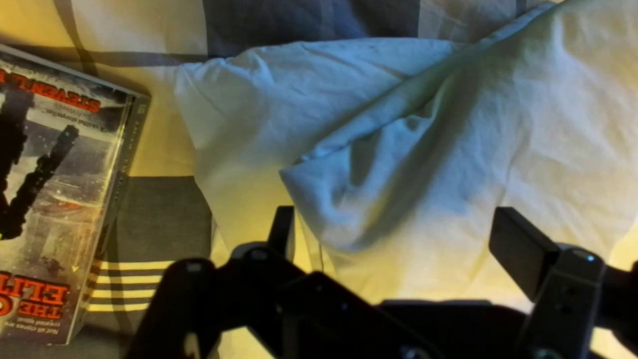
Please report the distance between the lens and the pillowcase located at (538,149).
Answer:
Roughly 190mm from the viewpoint.
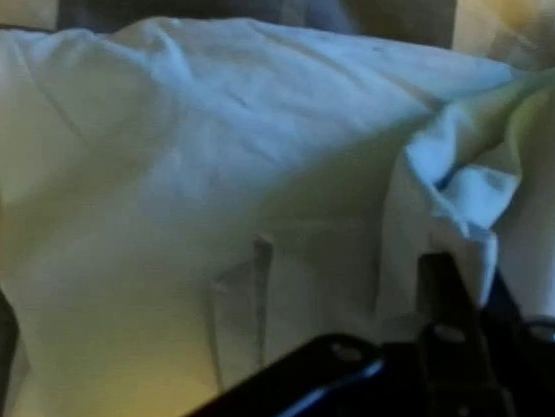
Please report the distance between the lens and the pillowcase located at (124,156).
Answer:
Roughly 204mm from the viewpoint.
